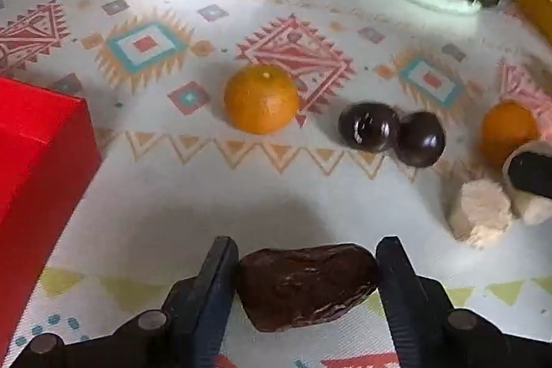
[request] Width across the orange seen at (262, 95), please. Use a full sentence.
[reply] The orange seen at (262, 95) is roughly 1.3 in across.
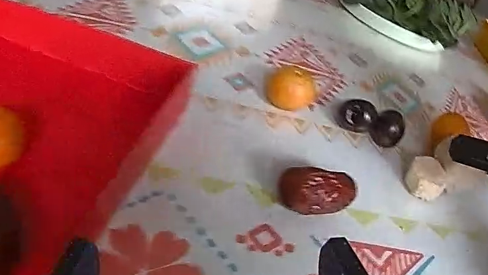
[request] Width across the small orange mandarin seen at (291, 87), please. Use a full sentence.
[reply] The small orange mandarin seen at (291, 87) is roughly 1.3 in across.
